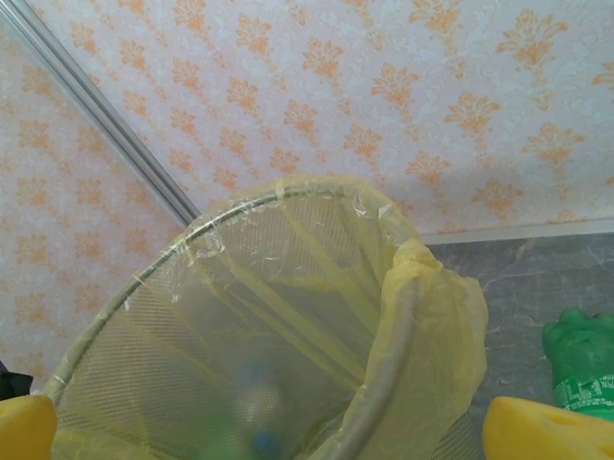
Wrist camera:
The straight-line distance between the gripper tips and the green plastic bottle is 36.8cm.
